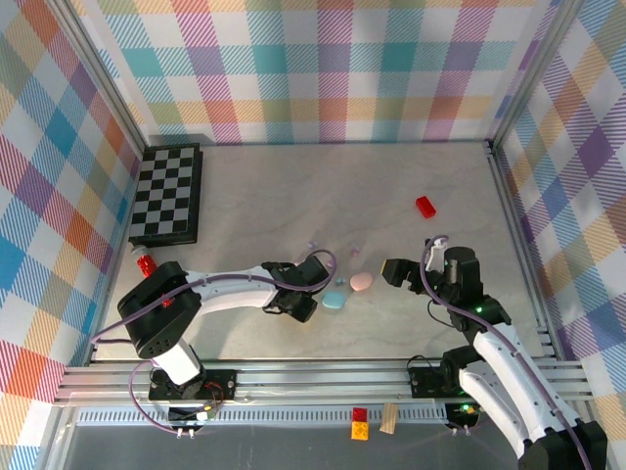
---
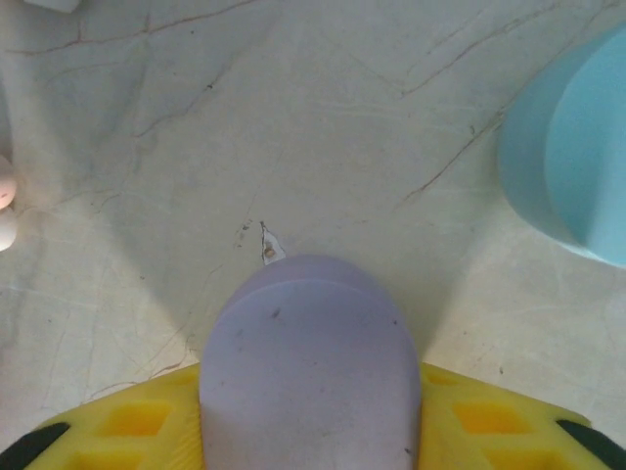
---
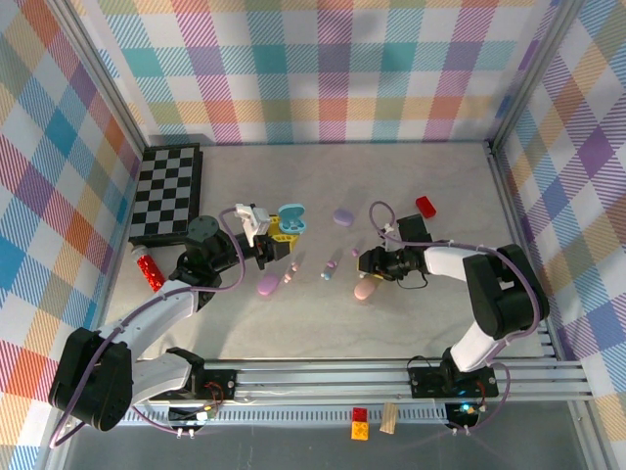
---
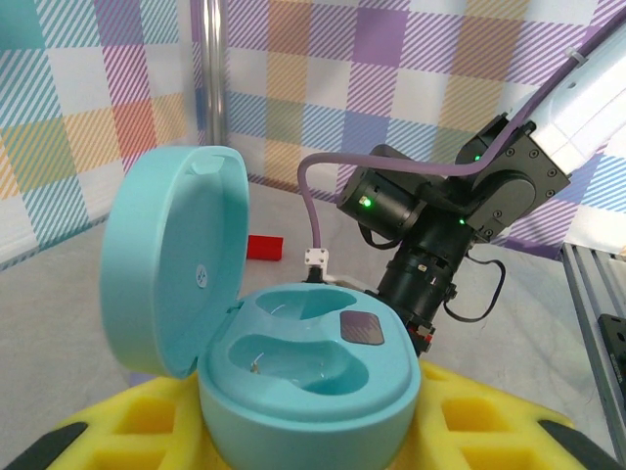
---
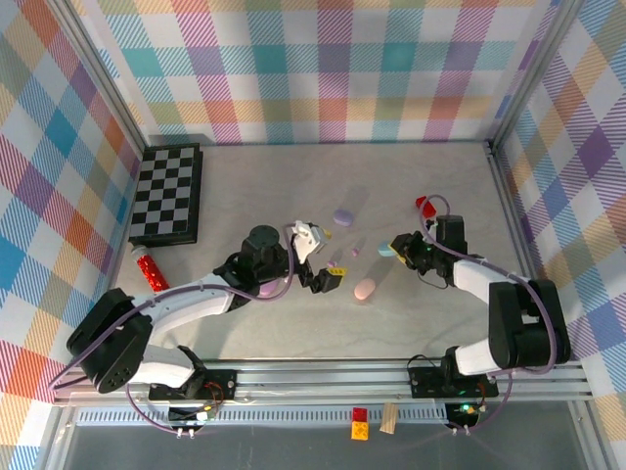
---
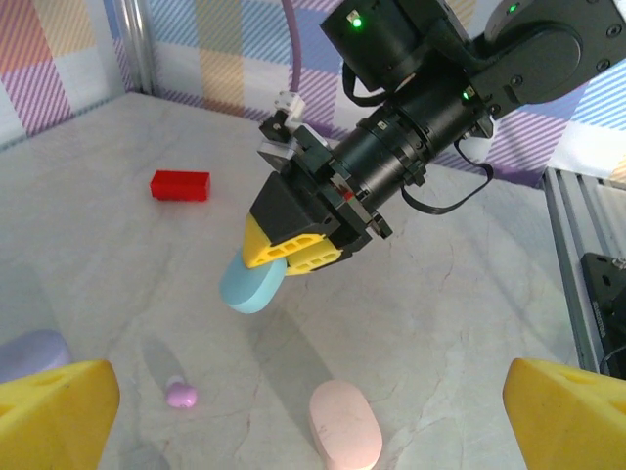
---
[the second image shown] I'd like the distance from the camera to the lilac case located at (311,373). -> 6.3 centimetres or so.
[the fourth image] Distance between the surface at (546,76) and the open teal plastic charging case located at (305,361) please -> 70.7 centimetres
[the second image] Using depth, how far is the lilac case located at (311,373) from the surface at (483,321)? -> It's about 4.8 centimetres.
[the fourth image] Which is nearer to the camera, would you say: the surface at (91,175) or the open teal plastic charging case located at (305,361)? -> The open teal plastic charging case located at (305,361), I think.
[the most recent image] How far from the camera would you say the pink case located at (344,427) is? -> It's roughly 24.8 centimetres from the lens.
